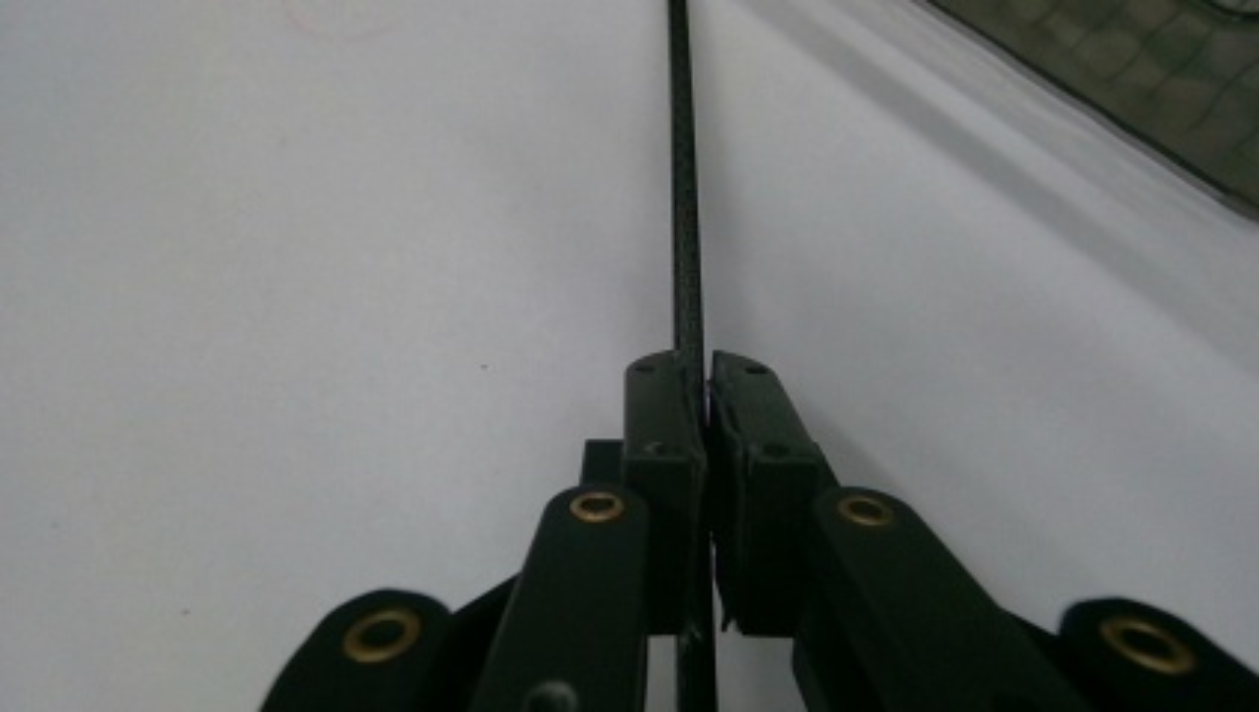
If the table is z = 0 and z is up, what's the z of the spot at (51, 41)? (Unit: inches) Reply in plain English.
Its height is 0.0 inches.
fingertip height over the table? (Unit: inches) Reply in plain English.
The tips are 0.6 inches up.
